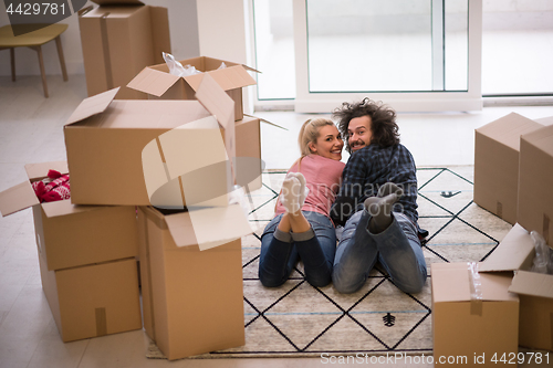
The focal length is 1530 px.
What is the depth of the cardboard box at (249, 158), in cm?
729.4
